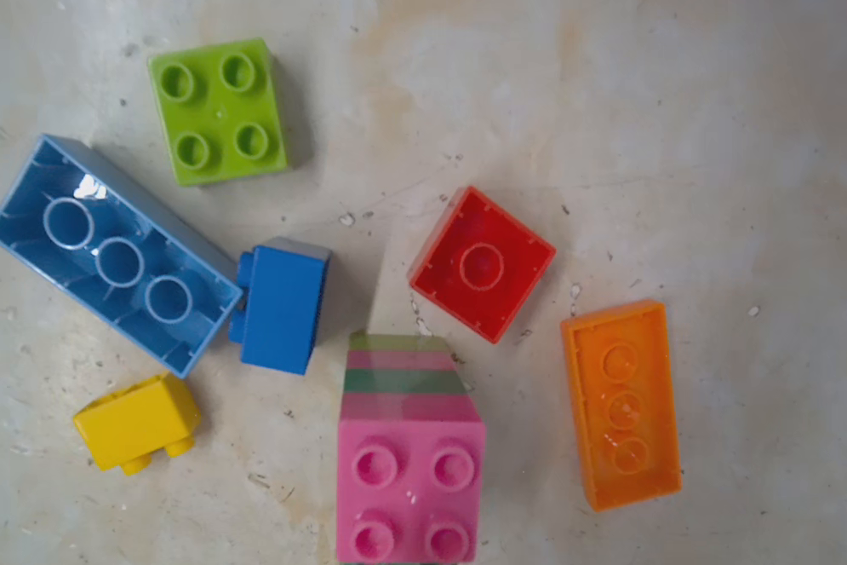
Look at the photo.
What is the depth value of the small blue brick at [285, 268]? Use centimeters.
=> 15.9 cm
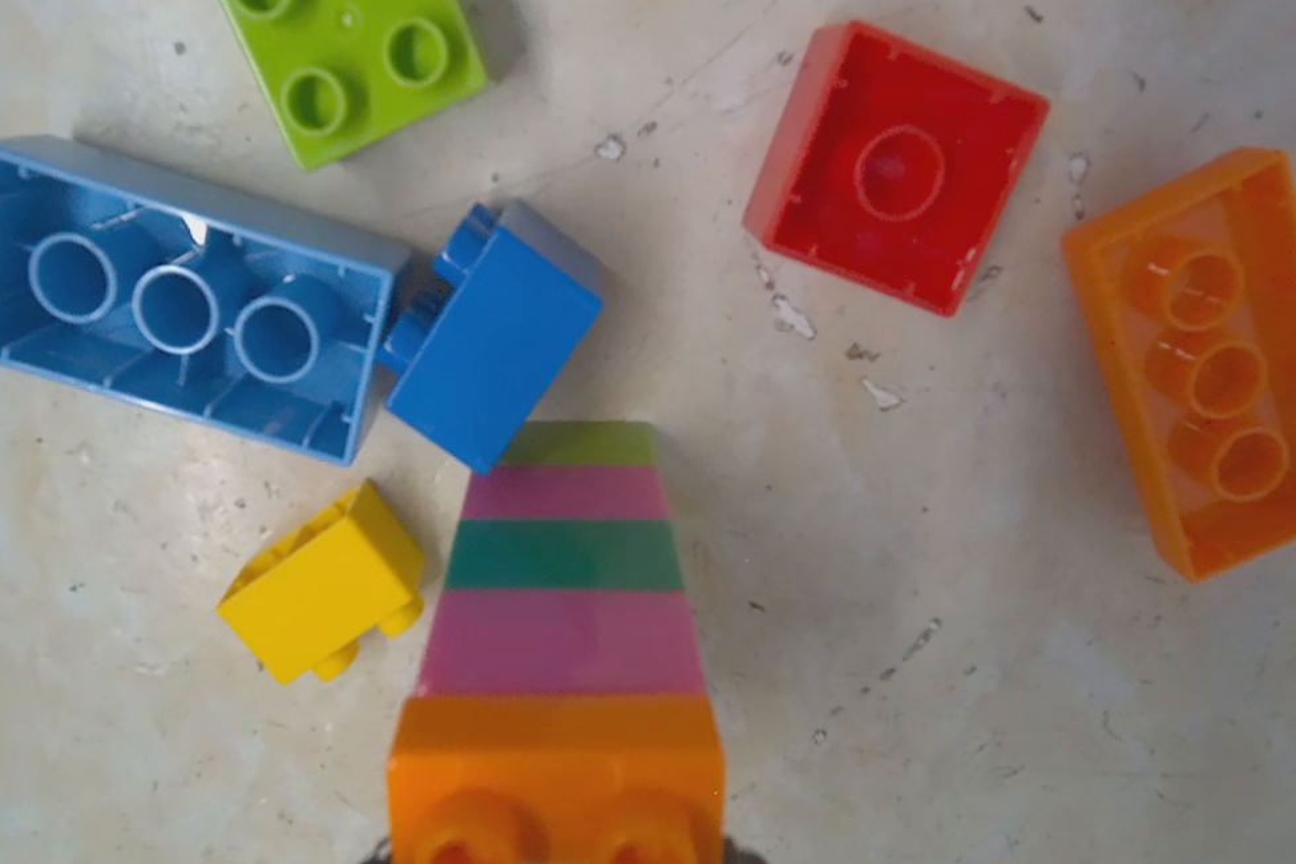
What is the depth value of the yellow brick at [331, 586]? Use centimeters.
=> 16.2 cm
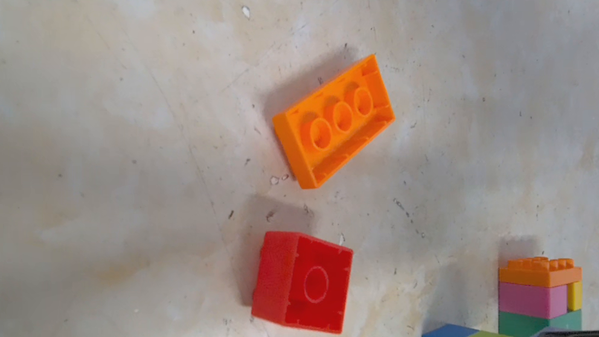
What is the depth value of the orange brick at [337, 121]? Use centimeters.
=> 18.1 cm
